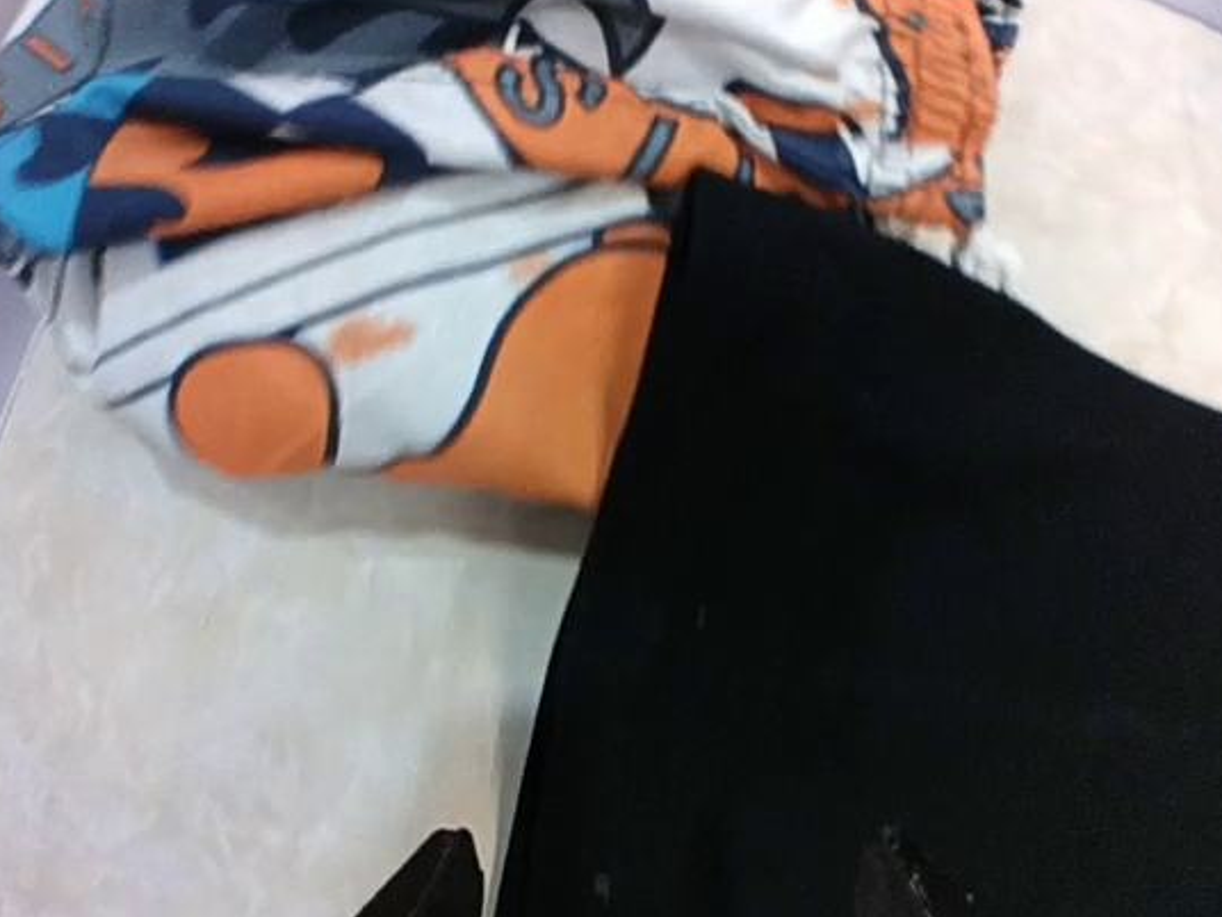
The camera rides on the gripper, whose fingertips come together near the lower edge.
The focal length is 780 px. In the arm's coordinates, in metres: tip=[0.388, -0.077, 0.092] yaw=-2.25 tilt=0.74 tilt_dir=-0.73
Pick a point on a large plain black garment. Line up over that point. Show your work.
Large plain black garment: at (963, 637)
Going straight down, the gripper lands at: (651, 801)
Offset right in the picture ≈ 0.080 m
Offset up in the picture ≈ 0.039 m
Picture right, in the arm's axes = (cos(yaw), sin(yaw)) = (cos(-2.25), sin(-2.25)) = (-0.628, -0.778)
Picture up, in the arm's axes = (-sin(yaw), cos(yaw)) = (0.778, -0.628)
Move = offset right · picture right + offset up · picture up = 0.080 · (-0.628, -0.778) + 0.039 · (0.778, -0.628) = (-0.020, -0.087) m
Target = tip + move = (0.388, -0.077) + (-0.020, -0.087) = (0.368, -0.164) m
Distance to move = √((-0.020)² + (-0.087)²) = 0.089 m
Lined up before moving (within 0.02 m)? 0.089 ≥ 0.02, so no
